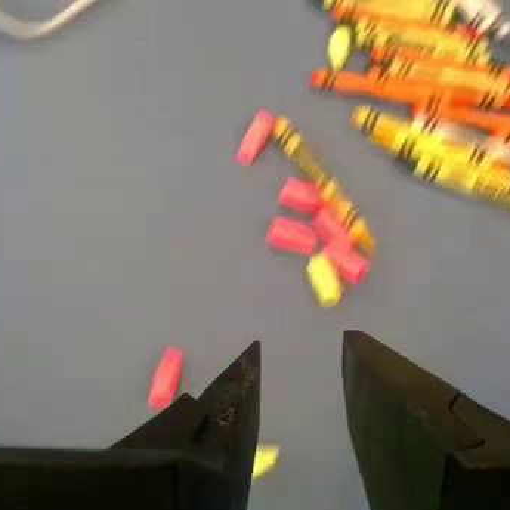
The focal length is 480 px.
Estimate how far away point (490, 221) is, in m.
0.256
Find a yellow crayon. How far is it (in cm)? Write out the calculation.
Pixel: (291, 142)
Edge pixels: (275, 122), (375, 250)
Span in pixels = sqrt((375 - 275)^2 + (250 - 122)^2) = 162 px
True span ≈ 9.2 cm
Distance from the camera = focal length * true span / span in pixels = 480 * 9.2 / 162 = 27.3 cm
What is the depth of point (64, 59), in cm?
29.6
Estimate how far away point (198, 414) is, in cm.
6.7
